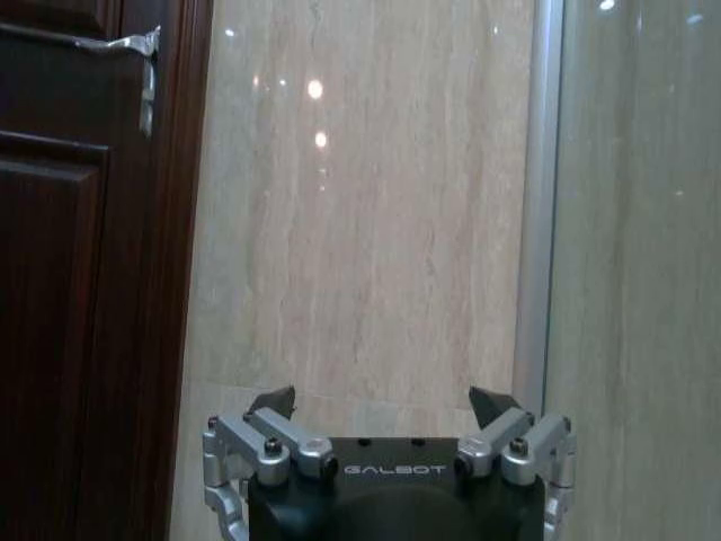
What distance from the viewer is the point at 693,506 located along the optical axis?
1.935ft

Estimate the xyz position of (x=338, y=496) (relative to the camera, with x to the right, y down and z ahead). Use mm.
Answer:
(-8, 52, 114)

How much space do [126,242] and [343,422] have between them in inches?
17.11

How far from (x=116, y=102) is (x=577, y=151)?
767 mm

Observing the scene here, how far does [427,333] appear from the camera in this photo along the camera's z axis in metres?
0.56

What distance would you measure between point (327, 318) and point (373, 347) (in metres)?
0.08

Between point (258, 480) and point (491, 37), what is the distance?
63.1 cm

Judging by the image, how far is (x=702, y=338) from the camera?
60.0 cm

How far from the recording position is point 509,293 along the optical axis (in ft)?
1.89

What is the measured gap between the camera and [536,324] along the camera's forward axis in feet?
1.77

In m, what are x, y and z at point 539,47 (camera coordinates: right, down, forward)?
(0.282, -0.277, 0.586)

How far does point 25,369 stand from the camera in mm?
597

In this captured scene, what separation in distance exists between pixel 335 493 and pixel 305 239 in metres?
0.45

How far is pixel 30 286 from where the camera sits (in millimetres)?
601

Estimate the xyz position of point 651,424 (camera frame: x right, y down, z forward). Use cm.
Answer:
(46.8, 18.3, 58.8)

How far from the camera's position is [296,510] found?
114mm

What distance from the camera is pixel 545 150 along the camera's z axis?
1.831ft

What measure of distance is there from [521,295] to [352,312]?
0.27m
